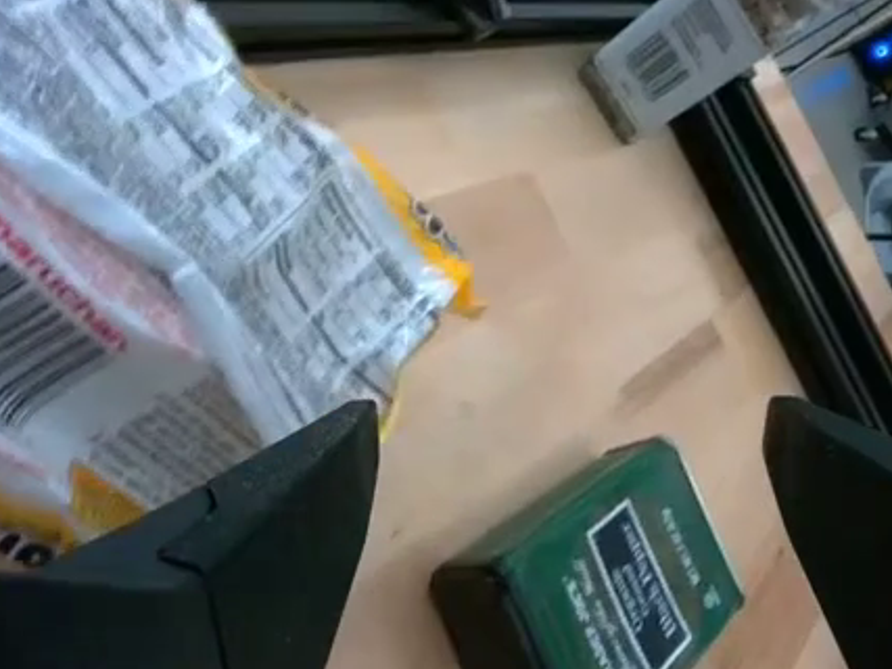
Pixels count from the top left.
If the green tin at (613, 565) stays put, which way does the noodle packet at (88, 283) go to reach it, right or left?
right
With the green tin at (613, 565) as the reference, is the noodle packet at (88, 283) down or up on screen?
up
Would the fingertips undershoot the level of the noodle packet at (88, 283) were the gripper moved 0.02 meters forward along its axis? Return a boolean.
false
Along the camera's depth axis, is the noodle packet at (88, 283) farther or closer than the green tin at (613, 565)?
closer
